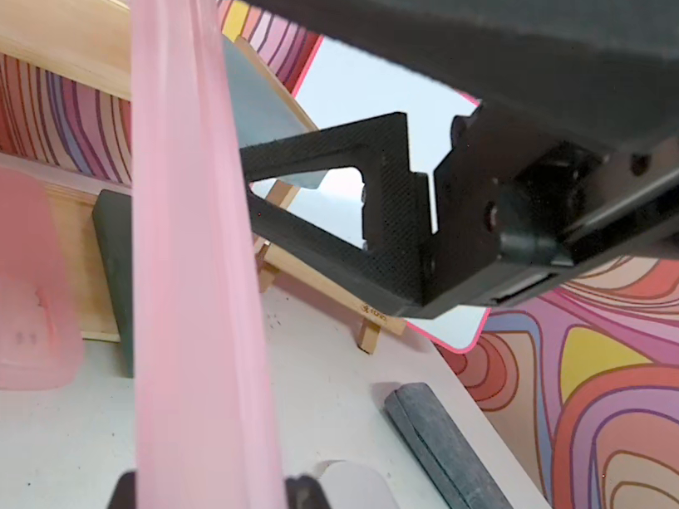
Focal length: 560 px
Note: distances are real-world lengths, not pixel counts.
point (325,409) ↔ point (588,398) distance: 38 cm
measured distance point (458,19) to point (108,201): 49 cm
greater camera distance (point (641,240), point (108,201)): Point (108,201)
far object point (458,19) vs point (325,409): Point (325,409)
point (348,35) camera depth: 9 cm
